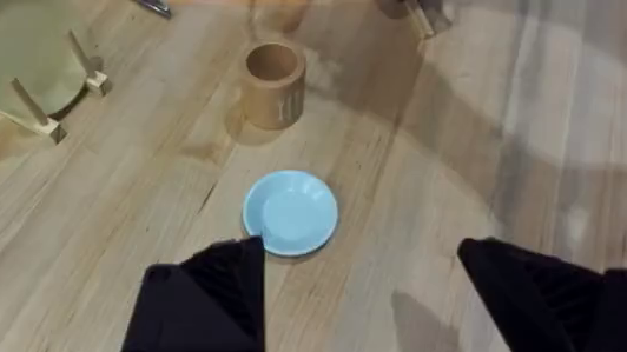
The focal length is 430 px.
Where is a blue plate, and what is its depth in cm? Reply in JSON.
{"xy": [292, 212], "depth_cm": 36.3}
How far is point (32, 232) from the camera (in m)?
0.36
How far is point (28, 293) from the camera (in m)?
0.34
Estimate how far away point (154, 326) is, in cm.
12.1
